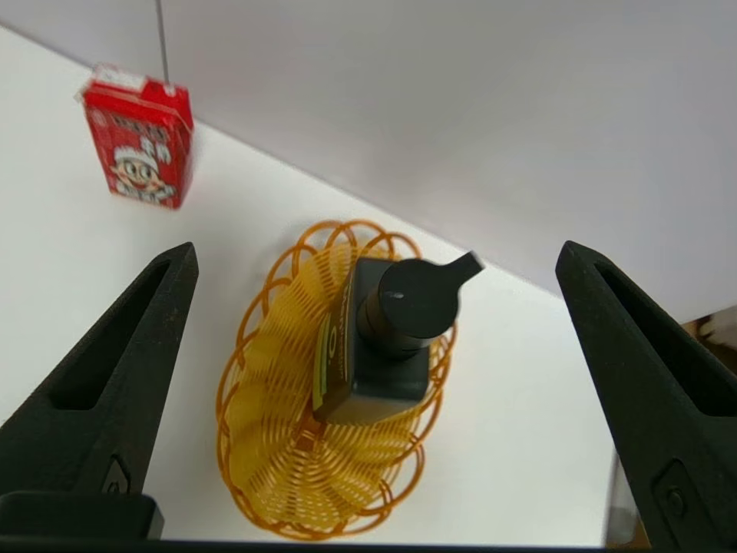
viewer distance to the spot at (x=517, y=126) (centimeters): 28.3
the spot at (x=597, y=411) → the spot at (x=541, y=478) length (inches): 2.8
